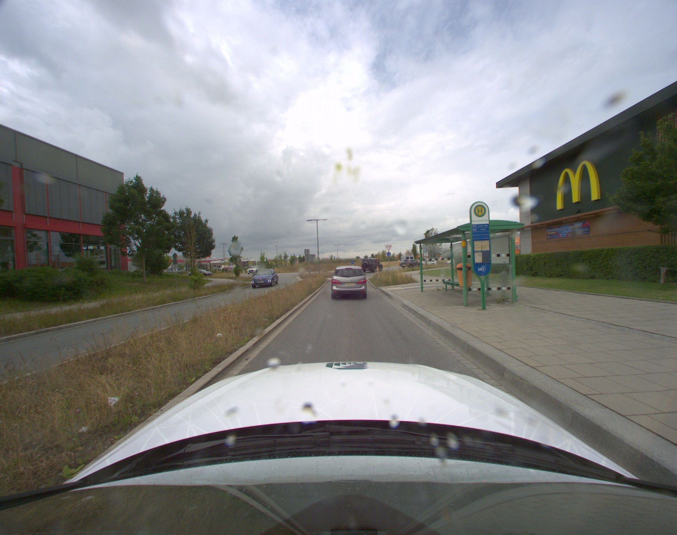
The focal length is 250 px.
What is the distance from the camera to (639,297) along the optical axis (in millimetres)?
6793

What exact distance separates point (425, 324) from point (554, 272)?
12.2 meters

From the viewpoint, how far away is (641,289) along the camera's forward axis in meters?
8.07

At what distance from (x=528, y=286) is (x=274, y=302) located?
10621 millimetres

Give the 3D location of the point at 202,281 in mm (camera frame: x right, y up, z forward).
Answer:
(-9893, -1048, 17808)

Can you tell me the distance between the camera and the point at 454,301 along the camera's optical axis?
877cm

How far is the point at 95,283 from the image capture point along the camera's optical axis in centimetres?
1639

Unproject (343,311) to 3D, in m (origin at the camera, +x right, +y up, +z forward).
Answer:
(0.00, -1.54, 8.64)

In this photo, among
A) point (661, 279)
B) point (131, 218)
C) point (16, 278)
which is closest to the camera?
point (661, 279)

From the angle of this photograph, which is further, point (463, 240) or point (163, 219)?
point (163, 219)

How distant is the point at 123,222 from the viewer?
22.1 meters

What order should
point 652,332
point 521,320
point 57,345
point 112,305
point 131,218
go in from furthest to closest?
point 131,218 > point 112,305 > point 57,345 > point 521,320 > point 652,332

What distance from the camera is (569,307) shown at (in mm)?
6433

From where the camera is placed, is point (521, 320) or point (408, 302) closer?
point (521, 320)

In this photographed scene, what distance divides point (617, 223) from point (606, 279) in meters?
8.86

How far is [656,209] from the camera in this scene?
27.4ft

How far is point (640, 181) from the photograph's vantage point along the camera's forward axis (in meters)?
9.18

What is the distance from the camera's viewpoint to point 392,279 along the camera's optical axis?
17.7 m

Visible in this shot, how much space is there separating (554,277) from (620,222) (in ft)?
24.1

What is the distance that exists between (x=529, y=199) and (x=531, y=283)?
56.4 feet

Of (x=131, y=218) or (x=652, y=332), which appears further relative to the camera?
(x=131, y=218)

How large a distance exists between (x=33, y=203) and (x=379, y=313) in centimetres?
2857

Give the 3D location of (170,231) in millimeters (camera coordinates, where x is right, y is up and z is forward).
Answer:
(-18410, 3594, 26994)
